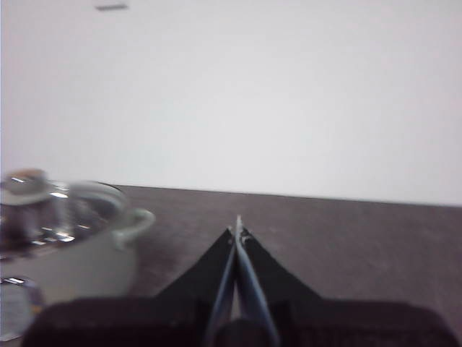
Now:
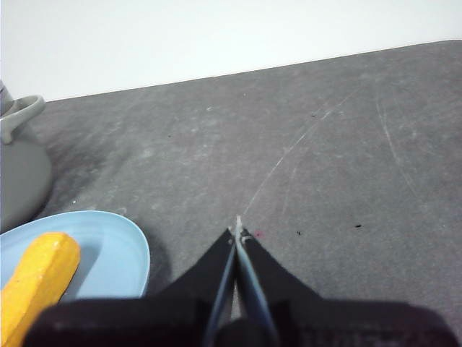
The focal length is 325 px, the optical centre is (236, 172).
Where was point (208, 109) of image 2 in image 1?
[272, 232]
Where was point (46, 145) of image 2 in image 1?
hidden
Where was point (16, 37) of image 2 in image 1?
[132, 134]
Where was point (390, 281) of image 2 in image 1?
out of view
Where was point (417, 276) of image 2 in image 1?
out of view
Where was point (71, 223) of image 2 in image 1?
hidden
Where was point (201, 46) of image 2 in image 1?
[276, 170]
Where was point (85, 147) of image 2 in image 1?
[163, 244]
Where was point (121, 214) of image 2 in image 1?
hidden
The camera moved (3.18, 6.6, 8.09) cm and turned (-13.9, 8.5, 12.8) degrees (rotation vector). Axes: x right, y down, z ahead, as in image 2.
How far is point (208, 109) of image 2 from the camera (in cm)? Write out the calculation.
In image 1: (272, 232)
Lens distortion: small
Without the rotation = (272, 232) rotated by (13.9, -8.5, -12.8) degrees = (227, 149)
Disparity in y = 149 - 109 = 40 px
Pixels from centre = 149 - 172 = -23 px
Depth = (focal length * move down - pixels from centre * move ahead) / disparity = (325 * 6.6 - (-23) * 8.09) / 40 = (2145 - (-186.07)) / 40 = 2331.07 / 40 = 58.3 cm
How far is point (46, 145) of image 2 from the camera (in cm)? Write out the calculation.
In image 1: hidden, so can't triangulate
Depth: about 55.4 cm
